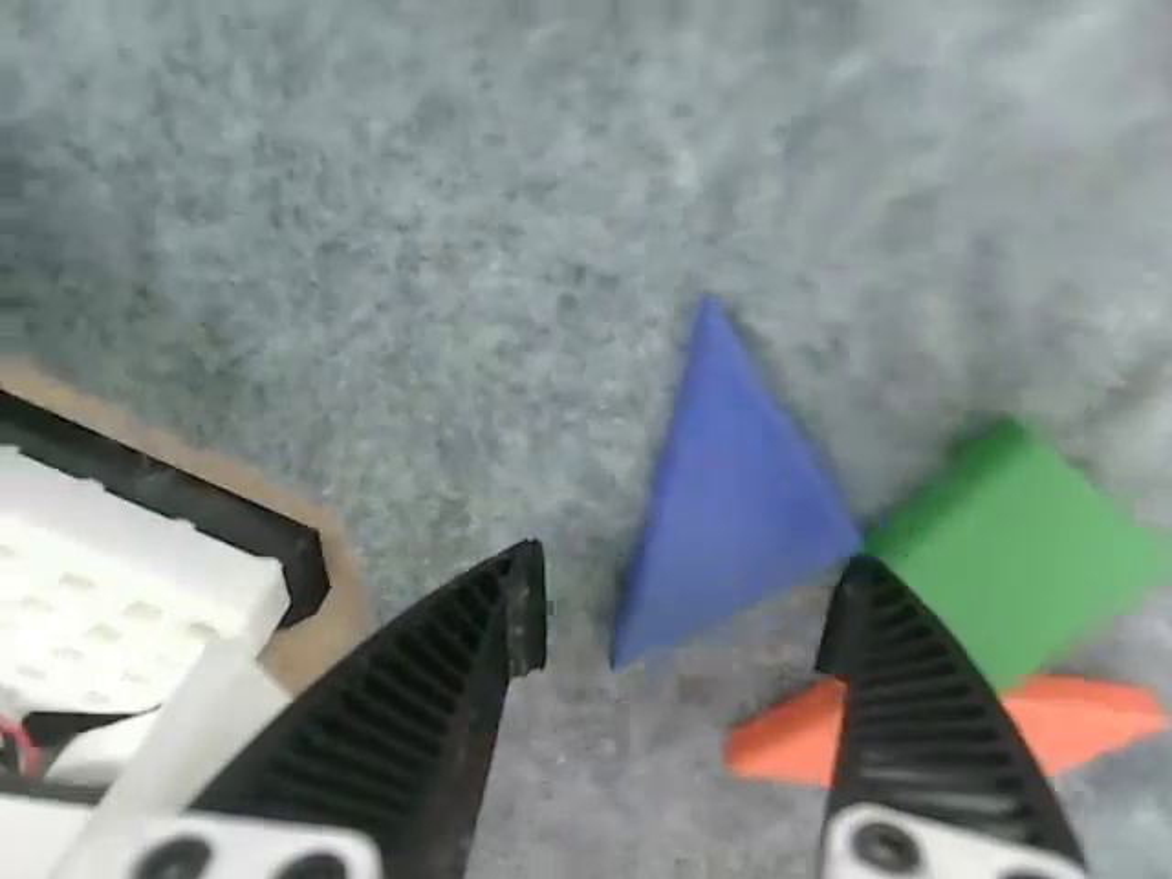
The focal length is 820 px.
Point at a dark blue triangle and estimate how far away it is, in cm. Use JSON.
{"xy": [746, 517], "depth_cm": 13.2}
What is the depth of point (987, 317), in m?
0.12
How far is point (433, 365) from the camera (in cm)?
12.5
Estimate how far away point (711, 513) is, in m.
0.13
